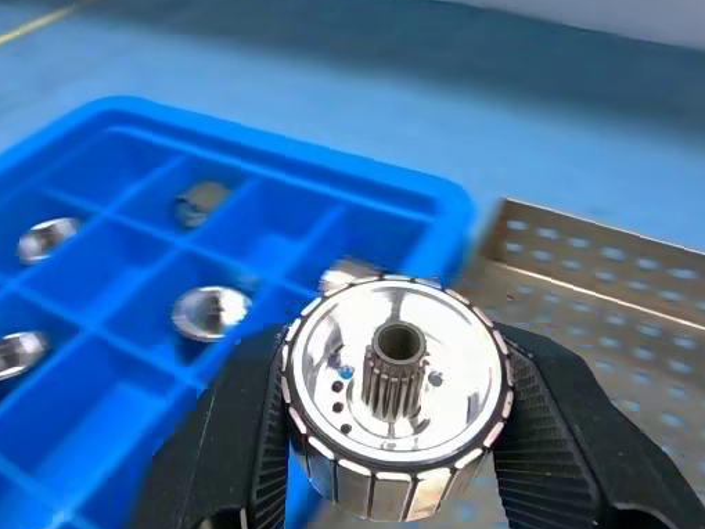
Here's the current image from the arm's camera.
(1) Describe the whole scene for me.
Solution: A black two-fingered gripper holds a shiny round metal part with a toothed hollow shaft in its centre. Behind it is a blue tray divided into compartments, some holding shiny metal parts, and on the right is a perforated metal tray. Both trays rest on a blue surface.
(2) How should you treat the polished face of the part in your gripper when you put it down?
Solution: Lower it gently, without scraping it.
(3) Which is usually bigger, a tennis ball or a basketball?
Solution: A basketball is bigger than a tennis ball.
(4) distance from camera to the metal rollers at pixel <396, 409>, in centimetres? Answer in JSON.
Solution: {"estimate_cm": 7.9}
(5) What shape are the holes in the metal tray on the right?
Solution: They look like rounded, slightly elongated holes.
